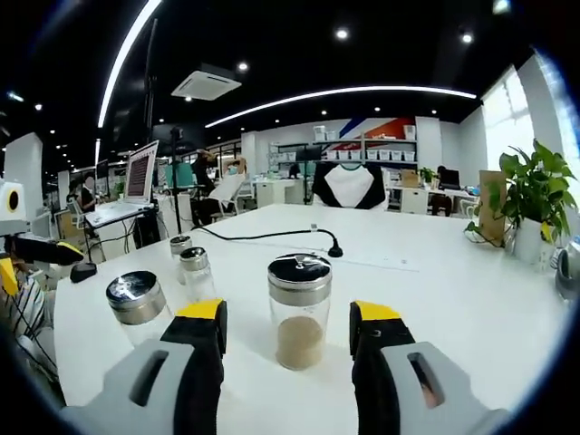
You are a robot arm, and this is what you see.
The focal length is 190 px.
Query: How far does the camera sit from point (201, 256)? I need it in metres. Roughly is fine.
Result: 0.25m.
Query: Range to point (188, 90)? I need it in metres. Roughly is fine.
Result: 2.32m.
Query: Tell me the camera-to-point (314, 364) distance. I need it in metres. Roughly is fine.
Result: 0.16m.
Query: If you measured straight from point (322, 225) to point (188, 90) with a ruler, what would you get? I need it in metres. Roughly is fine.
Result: 3.20m.
